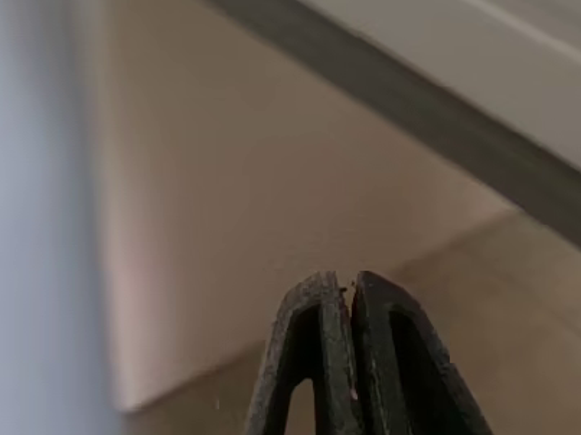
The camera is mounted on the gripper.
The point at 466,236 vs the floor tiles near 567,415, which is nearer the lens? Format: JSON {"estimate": "floor tiles near 567,415"}
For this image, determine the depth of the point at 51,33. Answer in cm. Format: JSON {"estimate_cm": 72}
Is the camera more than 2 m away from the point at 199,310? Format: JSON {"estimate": false}
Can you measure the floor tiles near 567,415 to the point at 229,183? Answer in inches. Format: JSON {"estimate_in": 22}
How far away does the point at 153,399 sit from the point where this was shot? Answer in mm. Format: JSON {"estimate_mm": 1126}
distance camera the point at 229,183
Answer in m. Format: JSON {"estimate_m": 1.01}
